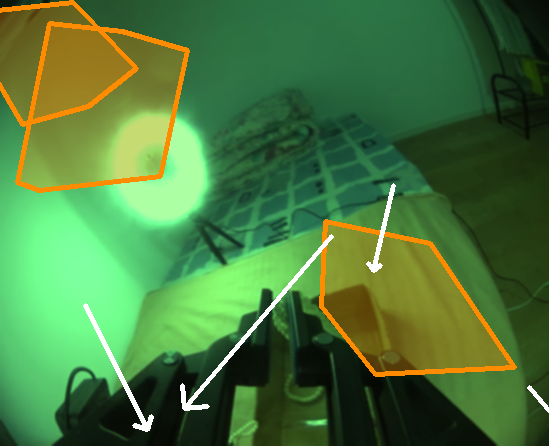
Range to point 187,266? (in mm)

791

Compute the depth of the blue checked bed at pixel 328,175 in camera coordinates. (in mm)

732

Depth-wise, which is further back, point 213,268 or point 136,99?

point 136,99

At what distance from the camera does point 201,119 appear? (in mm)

1344

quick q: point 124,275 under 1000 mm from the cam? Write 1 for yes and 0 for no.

1

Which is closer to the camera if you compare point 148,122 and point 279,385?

point 279,385

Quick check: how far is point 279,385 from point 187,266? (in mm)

640

